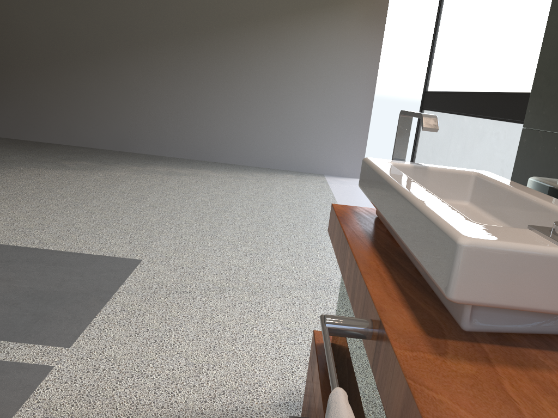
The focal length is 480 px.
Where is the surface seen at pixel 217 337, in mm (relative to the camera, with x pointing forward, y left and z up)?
(1966, 249, -544)

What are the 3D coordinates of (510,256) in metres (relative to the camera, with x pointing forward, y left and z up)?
(0.59, -0.28, -0.06)

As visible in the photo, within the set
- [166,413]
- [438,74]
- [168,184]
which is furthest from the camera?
[168,184]

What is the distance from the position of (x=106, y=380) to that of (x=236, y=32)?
5043 millimetres

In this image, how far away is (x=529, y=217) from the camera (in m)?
0.97

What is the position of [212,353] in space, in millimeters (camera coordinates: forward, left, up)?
(1847, 255, -571)

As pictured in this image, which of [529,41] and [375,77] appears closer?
[529,41]

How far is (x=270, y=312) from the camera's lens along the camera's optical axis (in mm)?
2241

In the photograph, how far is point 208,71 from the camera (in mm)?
5994

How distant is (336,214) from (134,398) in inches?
35.3

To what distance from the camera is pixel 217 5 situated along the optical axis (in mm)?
5816

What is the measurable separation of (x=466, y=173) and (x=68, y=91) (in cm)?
588

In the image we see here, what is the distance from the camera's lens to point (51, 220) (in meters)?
3.18

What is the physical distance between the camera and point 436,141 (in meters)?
4.15

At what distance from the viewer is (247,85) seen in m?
6.03

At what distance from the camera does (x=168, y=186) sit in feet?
14.9

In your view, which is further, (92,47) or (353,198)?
(92,47)

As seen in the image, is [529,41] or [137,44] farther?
[137,44]

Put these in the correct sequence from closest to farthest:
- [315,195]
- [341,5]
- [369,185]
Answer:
[369,185] → [315,195] → [341,5]

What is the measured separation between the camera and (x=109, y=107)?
6104 millimetres

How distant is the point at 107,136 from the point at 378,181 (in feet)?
18.8

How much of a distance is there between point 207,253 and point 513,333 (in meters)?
2.35

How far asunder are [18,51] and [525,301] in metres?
6.71
